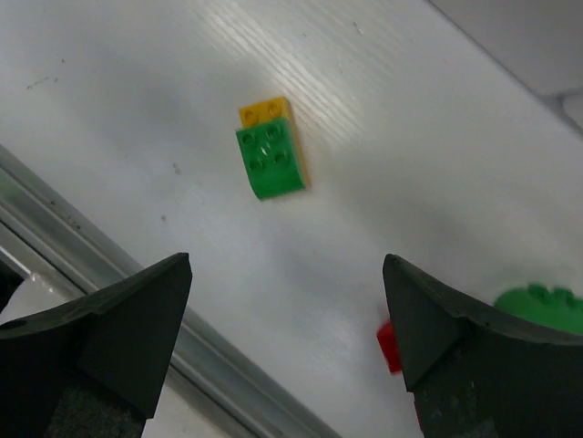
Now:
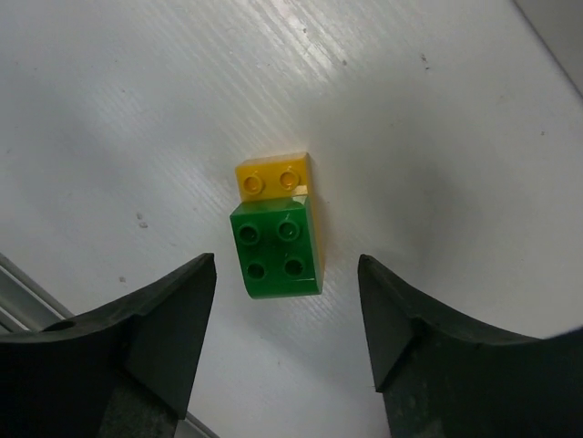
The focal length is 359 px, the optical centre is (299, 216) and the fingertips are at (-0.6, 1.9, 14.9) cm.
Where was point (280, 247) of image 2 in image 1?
[269, 146]
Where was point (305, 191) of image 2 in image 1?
[285, 116]
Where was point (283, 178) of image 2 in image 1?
[270, 109]
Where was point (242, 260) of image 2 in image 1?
[245, 157]
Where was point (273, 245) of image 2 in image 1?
[265, 145]
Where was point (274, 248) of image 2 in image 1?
[265, 147]
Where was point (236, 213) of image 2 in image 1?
[239, 131]
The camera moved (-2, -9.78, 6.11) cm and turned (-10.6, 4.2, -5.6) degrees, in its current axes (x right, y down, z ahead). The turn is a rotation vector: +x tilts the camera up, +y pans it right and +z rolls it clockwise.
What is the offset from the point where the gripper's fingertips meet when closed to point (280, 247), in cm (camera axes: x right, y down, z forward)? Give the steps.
Match in image 1: (269, 146)
Lens distortion: small
Corrected for the turn = (269, 146) rotated by (10.6, -4.2, 5.6) degrees = (251, 69)
Disparity in y = 69 - 247 = -178 px
Pixels from centre = 69 - 216 = -147 px
Depth = (focal length × move down - pixels from centre × move ahead) / disparity = (359 × (-9.78) - (-147) × 6.11) / (-178) = (-3511.02 - (-898.17)) / (-178) = -2612.85 / (-178) = 14.7 cm
Right of the camera = (x - centre x) × depth / focal length = (280 - 299) × 14.7 / 359 = -0.8 cm
Down from the camera = (y - centre y) × depth / focal length = (247 - 216) × 14.7 / 359 = 1.3 cm
From the fingertips = (right, down, depth) - fingertips = (-0.8, 1.3, 14.7) - (-0.6, 1.9, 14.9) = (-0.2, -0.6, -0.2) cm
Between the fingers? yes
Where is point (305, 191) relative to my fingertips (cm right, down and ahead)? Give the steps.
Match in image 1: (285, 116)
Lens distortion: small
Corrected for the turn = (285, 116) rotated by (10.6, -4.2, 5.6) degrees = (271, 37)
Disparity in y = 37 - 191 = -154 px
Pixels from centre = 37 - 216 = -179 px
Depth = (focal length × move down - pixels from centre × move ahead) / disparity = (359 × (-9.78) - (-179) × 6.11) / (-154) = (-3511.02 - (-1093.69)) / (-154) = -2417.33 / (-154) = 15.7 cm
Right of the camera = (x - centre x) × depth / focal length = (305 - 299) × 15.7 / 359 = 0.3 cm
Down from the camera = (y - centre y) × depth / focal length = (191 - 216) × 15.7 / 359 = -1.1 cm
From the fingertips = (right, down, depth) - fingertips = (0.3, -1.1, 15.7) - (-0.6, 1.9, 14.9) = (0.9, -3.0, 0.8) cm
Between the fingers? no
